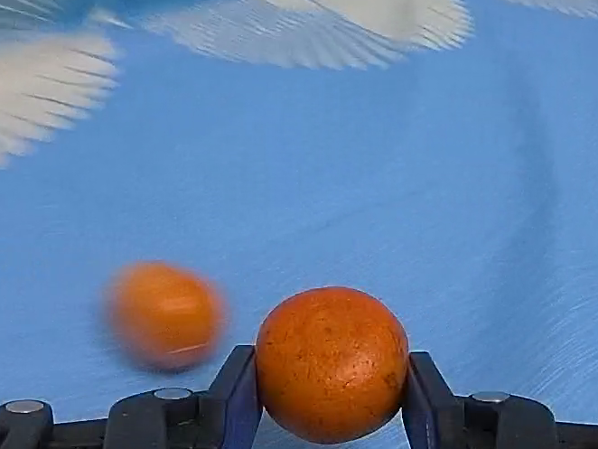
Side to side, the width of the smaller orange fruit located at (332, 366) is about 29 millimetres.
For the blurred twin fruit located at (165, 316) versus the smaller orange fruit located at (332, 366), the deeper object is the blurred twin fruit.
